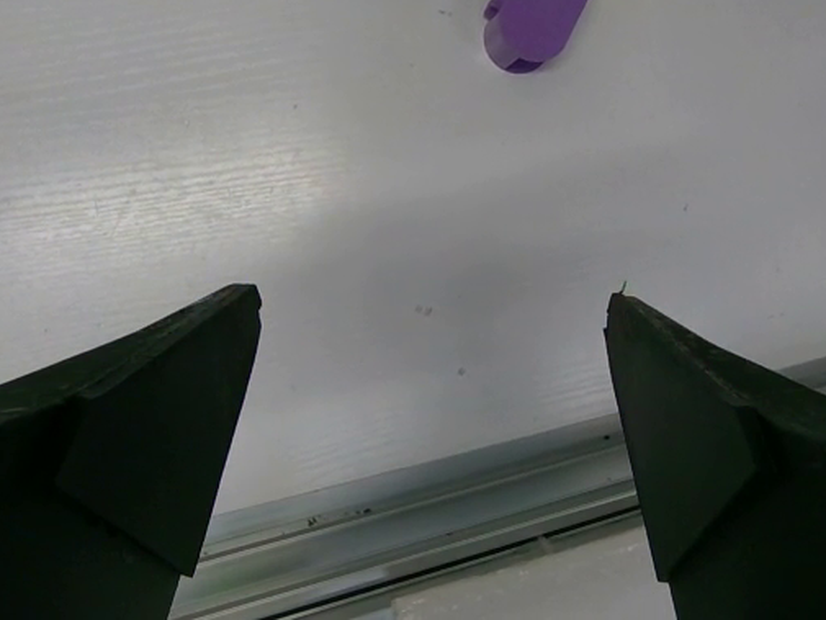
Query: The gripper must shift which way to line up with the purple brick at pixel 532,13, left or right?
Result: Right, judging by the image.
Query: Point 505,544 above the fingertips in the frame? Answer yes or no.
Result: No.
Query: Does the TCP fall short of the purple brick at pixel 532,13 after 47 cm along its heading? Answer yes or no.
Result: No
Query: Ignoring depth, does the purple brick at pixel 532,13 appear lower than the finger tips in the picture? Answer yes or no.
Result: No.
